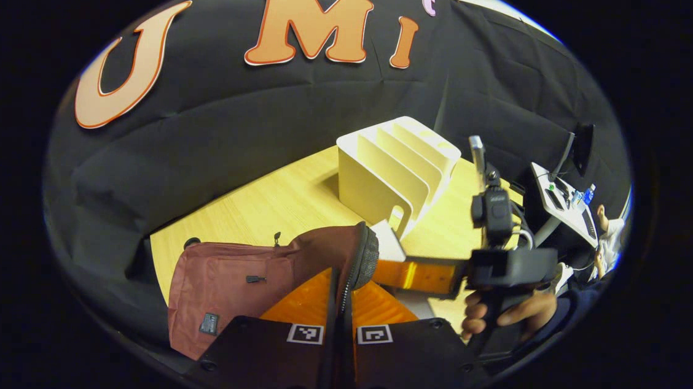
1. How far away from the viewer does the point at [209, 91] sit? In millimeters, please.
268 mm.
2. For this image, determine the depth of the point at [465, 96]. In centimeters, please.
75.2 cm.
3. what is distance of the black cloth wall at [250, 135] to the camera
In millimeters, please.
424 mm.
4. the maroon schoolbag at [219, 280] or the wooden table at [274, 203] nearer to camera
The maroon schoolbag.
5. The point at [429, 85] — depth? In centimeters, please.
80.5 cm.
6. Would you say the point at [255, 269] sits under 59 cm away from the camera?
Yes.
